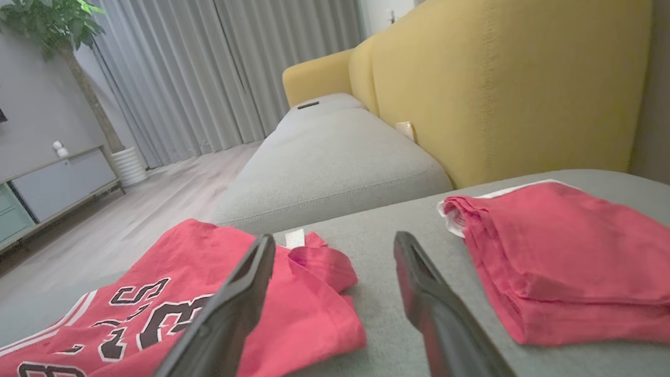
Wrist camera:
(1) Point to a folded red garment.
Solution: (576, 261)
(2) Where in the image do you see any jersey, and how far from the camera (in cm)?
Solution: (318, 322), 20 centimetres
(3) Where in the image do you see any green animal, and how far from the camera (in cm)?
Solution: green animal not found
